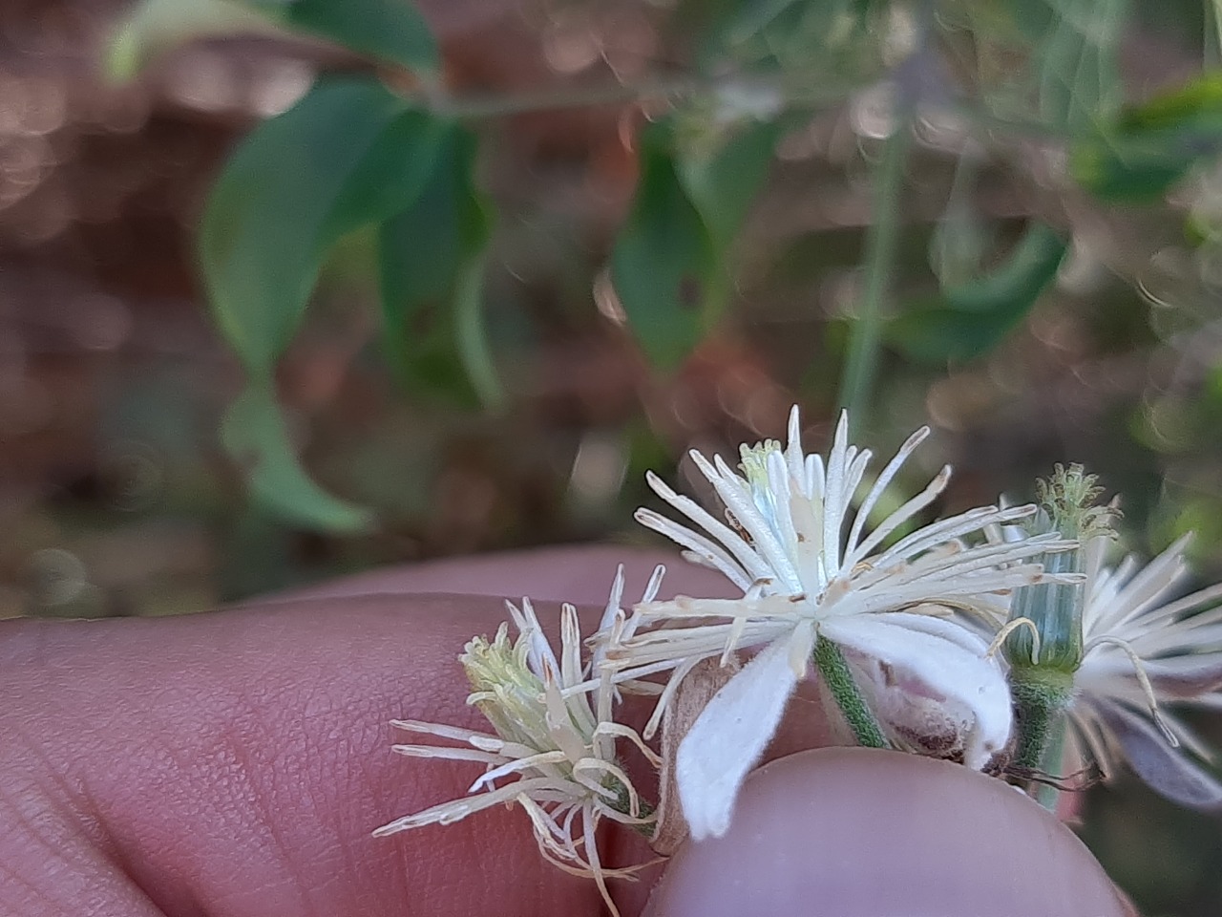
range to the white petal near <731, 740> (cm)	6.7
the spot at <21, 668> camera range (cm)	9.2
the brown dried flower part near <671, 741> z distance from camera (cm)	7.1
distance camera to the white clematis flower near <824, 603> (cm)	7.0
greater camera distance (the spot at <481, 688>, the spot at <167, 5>)	spot at <167, 5>
